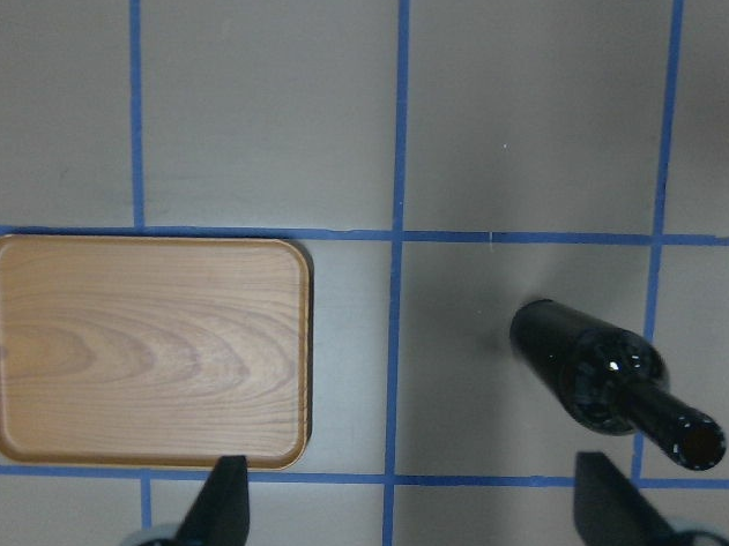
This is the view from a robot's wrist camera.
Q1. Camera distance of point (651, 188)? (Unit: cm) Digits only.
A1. 49

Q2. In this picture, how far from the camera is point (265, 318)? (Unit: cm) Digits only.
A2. 51

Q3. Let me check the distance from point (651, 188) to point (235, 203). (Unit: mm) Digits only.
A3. 386

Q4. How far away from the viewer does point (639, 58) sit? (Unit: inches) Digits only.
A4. 19

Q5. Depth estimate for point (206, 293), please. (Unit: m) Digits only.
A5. 0.51

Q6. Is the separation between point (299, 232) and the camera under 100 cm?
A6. Yes.

